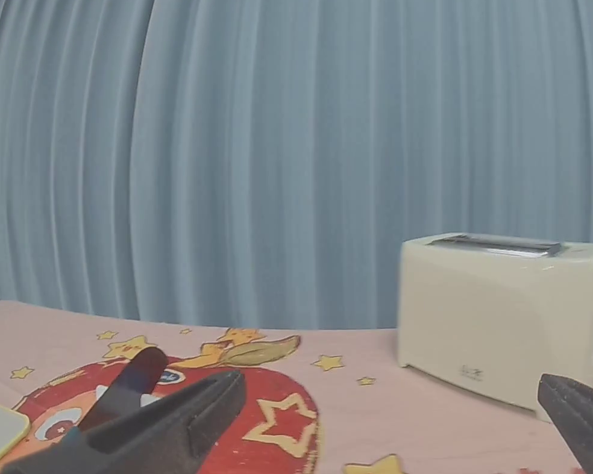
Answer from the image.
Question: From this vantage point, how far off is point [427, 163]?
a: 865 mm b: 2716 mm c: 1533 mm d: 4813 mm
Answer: a: 865 mm

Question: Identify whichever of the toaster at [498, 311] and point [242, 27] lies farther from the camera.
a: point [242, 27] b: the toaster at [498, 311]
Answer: a: point [242, 27]

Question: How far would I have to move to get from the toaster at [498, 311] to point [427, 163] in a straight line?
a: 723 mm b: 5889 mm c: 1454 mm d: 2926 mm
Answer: a: 723 mm

